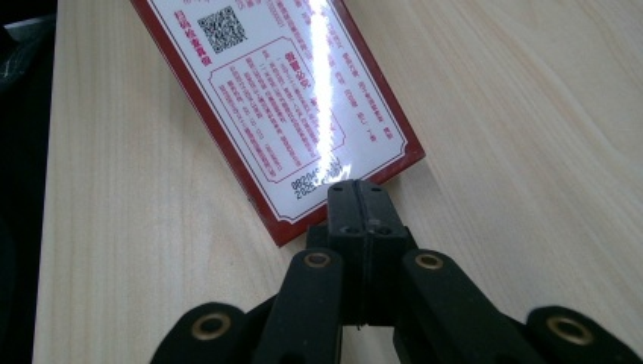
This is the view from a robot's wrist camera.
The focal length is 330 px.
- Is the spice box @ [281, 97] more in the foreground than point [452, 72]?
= Yes
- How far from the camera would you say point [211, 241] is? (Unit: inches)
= 4.9
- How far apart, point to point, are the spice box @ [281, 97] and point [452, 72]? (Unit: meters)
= 0.086
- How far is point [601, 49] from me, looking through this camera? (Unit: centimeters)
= 15.3
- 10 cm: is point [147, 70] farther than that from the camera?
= Yes
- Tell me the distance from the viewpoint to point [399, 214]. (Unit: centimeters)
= 12.5
